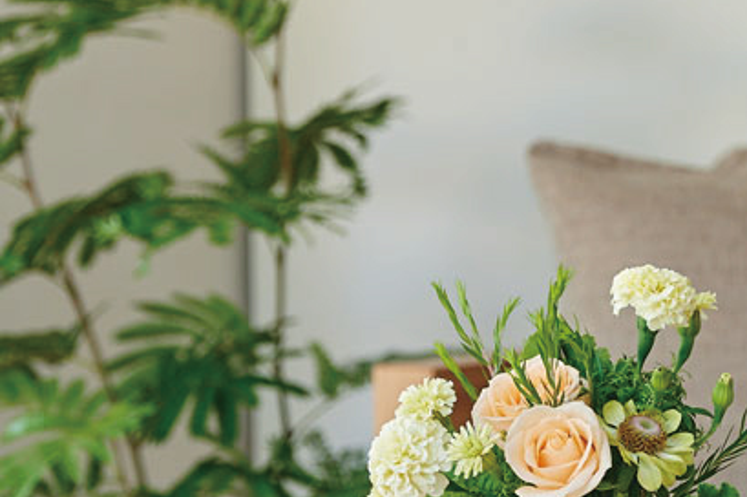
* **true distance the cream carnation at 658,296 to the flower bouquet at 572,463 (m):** 0.12
